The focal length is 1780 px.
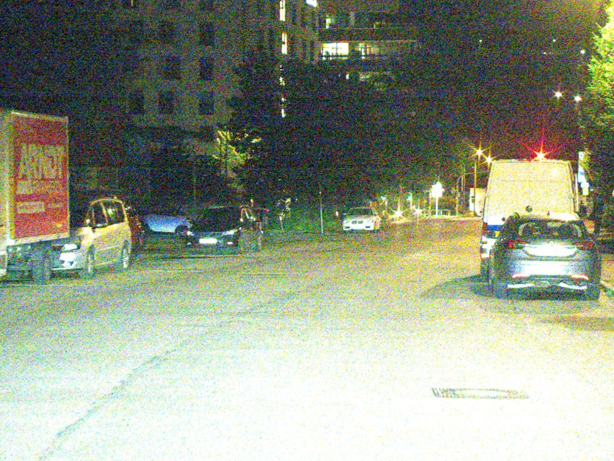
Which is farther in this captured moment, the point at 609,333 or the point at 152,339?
the point at 609,333

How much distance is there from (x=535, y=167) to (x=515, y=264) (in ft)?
19.9

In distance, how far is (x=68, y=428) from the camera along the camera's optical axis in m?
12.6

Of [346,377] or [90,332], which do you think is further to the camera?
[90,332]

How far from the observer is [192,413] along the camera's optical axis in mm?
13284

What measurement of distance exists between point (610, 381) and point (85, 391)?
487 cm

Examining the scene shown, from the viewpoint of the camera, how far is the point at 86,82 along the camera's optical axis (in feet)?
135

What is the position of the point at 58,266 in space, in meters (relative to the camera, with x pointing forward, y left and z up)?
(34.04, 4.77, -0.68)

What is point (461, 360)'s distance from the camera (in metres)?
18.1

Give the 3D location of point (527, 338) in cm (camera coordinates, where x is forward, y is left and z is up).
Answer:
(2123, -262, -127)

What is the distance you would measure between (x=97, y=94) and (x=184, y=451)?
30.5 metres

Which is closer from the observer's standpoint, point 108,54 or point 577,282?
point 577,282

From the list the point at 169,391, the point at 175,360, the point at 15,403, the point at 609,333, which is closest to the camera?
the point at 15,403

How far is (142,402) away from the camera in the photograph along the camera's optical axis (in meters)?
14.1

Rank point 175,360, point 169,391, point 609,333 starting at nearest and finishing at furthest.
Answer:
1. point 169,391
2. point 175,360
3. point 609,333

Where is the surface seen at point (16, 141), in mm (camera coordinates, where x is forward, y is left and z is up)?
(31023, 5063, 1533)

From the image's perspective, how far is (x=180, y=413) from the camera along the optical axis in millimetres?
13300

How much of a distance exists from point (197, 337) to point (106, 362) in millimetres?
3274

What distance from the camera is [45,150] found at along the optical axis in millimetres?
32626

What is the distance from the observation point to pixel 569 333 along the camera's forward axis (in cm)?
2258

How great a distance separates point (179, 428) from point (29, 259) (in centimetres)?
2130

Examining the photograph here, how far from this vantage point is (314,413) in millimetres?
13551

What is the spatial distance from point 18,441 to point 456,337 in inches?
392
